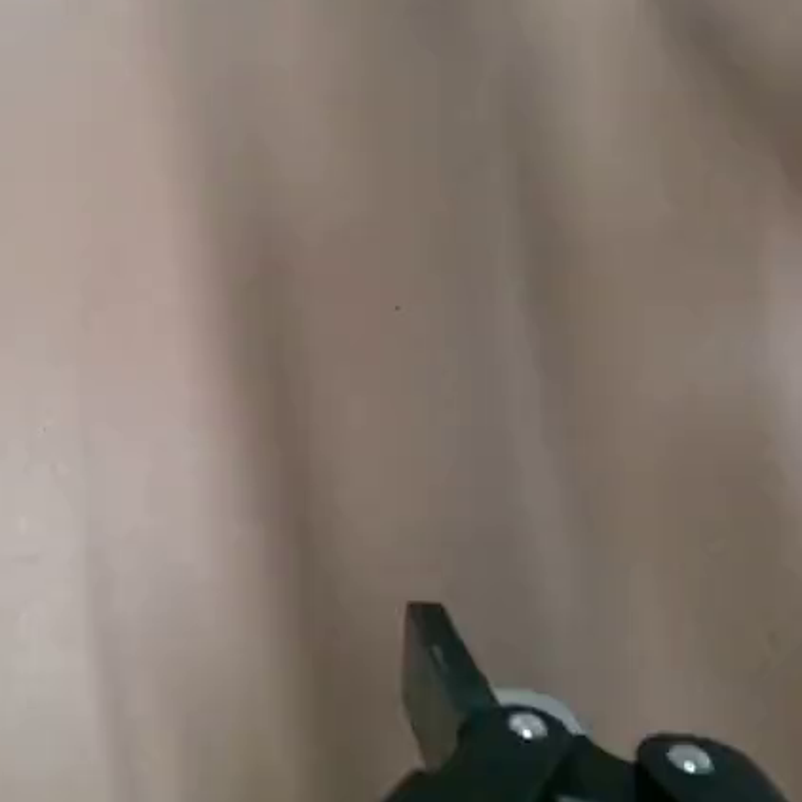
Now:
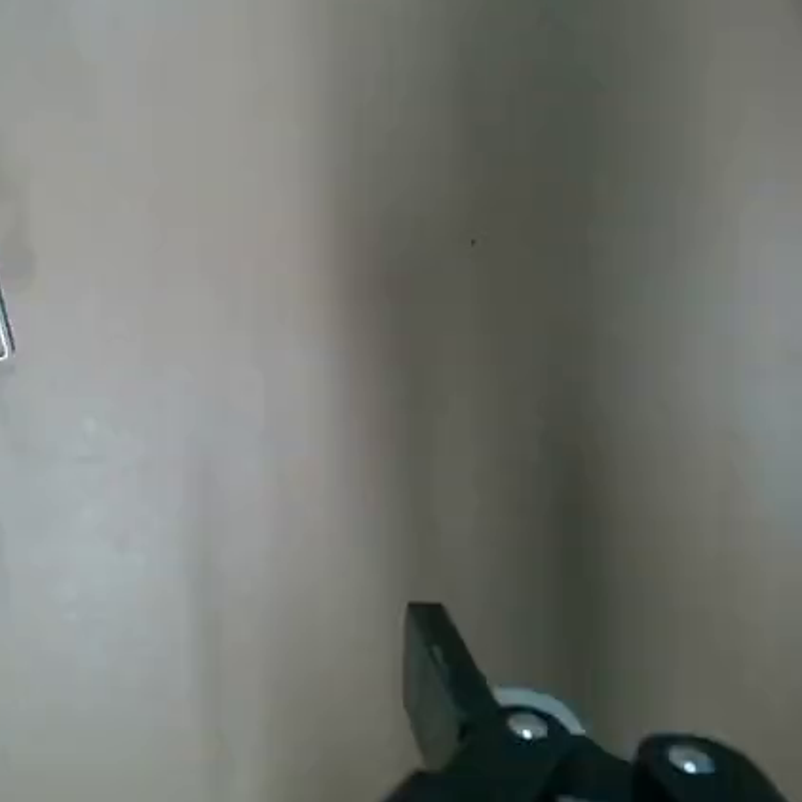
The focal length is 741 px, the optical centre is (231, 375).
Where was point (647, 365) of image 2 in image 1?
[576, 417]
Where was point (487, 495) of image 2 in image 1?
[433, 558]
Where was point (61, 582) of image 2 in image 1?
[5, 692]
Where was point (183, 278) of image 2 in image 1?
[109, 366]
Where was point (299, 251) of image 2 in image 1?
[226, 331]
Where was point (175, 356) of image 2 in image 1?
[108, 446]
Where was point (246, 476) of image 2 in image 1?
[190, 562]
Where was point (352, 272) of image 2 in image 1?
[281, 348]
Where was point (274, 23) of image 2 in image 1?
[183, 104]
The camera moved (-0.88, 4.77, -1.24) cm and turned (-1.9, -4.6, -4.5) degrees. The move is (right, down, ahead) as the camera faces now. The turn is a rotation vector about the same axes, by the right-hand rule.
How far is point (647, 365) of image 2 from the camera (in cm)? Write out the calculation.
Match in image 1: (576, 417)
Lens distortion: small
Without the rotation = (576, 417) rotated by (1.9, 4.6, 4.5) degrees = (647, 424)
Parallax in y = 424 − 365 = 59 px
Pixels from centre = 424 − 375 = 49 px
Depth = (focal length × move down − pixels from centre × move ahead) ÷ parallax = (741 × 4.77 − 49 × (-1.24)) ÷ 59 = (3534.57 − (-60.76)) ÷ 59 = 3595.33 ÷ 59 = 60.9 cm
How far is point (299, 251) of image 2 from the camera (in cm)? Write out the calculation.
Match in image 1: (226, 331)
Lens distortion: small
Without the rotation = (226, 331) rotated by (1.9, 4.6, 4.5) degrees = (290, 308)
Parallax in y = 308 − 251 = 57 px
Pixels from centre = 308 − 375 = -67 px
Depth = (focal length × move down − pixels from centre × move ahead) ÷ parallax = (741 × 4.77 − (-67) × (-1.24)) ÷ 57 = (3534.57 − 83.08) ÷ 57 = 3451.49 ÷ 57 = 60.6 cm
